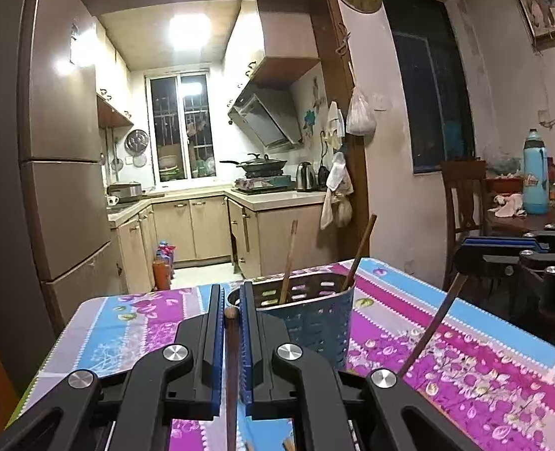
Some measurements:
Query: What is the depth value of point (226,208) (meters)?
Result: 3.14 m
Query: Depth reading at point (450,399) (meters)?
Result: 0.29 m
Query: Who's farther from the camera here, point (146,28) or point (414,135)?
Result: point (146,28)
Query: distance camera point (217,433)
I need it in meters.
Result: 0.28 m
